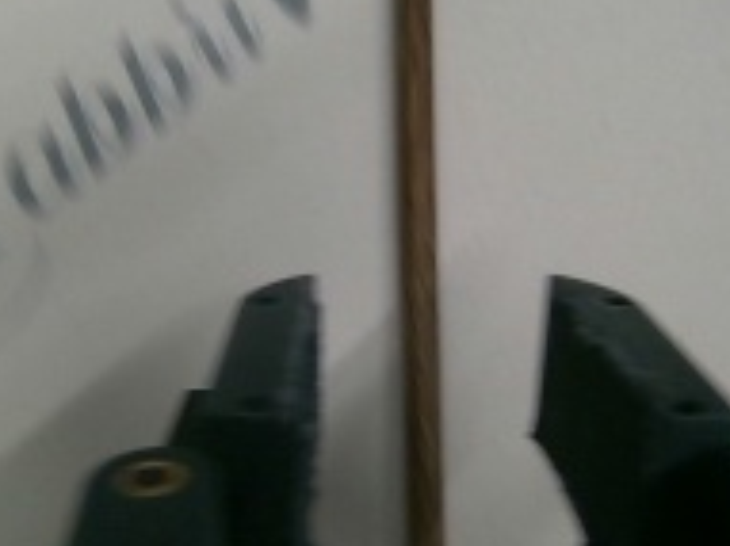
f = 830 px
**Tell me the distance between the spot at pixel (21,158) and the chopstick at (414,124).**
71 millimeters

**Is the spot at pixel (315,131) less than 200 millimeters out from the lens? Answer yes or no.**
Yes

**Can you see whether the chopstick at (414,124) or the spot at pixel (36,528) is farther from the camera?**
The chopstick at (414,124)

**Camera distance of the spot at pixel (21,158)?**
143 millimeters

